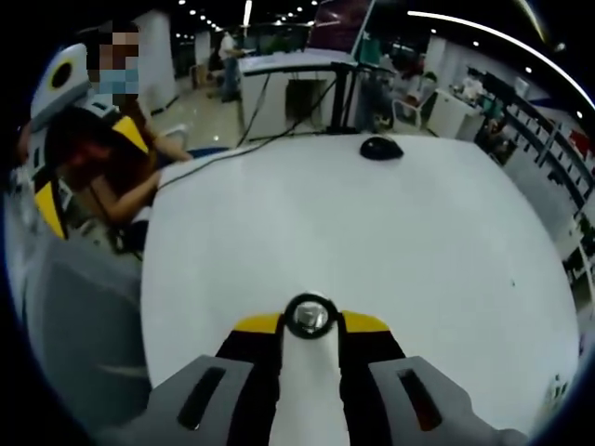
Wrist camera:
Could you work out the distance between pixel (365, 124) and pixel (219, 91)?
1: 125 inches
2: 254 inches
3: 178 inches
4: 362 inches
1: 125 inches
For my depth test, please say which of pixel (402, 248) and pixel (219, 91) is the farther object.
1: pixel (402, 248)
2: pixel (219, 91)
2: pixel (219, 91)
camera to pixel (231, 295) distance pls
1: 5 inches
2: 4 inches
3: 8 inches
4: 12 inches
3: 8 inches
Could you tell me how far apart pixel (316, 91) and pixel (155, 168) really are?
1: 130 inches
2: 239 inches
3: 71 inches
3: 71 inches
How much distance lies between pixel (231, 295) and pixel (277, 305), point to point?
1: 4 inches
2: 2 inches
2: 2 inches
